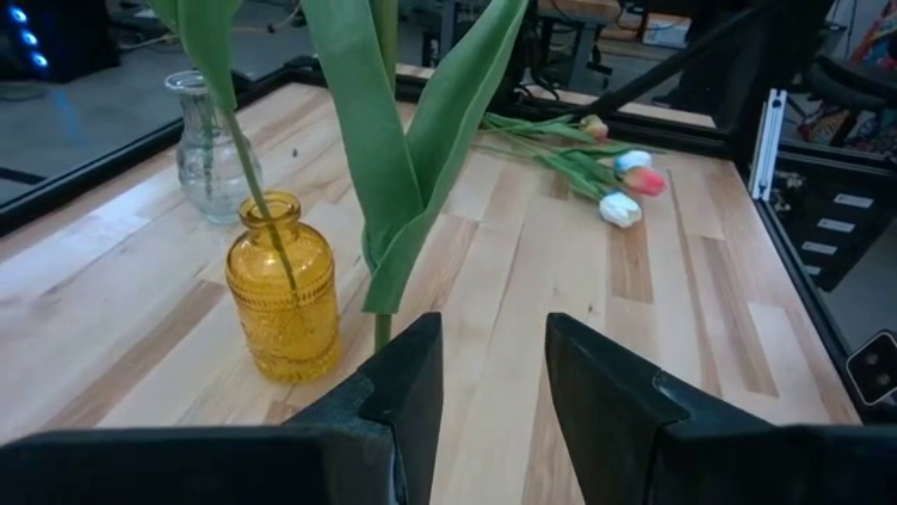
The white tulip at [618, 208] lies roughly 0.42m from the fingertips.
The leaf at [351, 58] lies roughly 0.07m from the fingertips.
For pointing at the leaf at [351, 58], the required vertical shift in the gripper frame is up.
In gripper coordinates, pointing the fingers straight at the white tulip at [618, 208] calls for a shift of 0.17m to the right and 0.06m down.
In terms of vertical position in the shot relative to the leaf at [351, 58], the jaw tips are further down.
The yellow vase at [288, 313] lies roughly 0.20m from the fingertips.
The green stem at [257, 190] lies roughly 0.17m from the fingertips.
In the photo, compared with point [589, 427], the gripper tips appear higher.
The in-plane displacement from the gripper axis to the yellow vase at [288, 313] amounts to 0.11m to the left and 0.07m down.
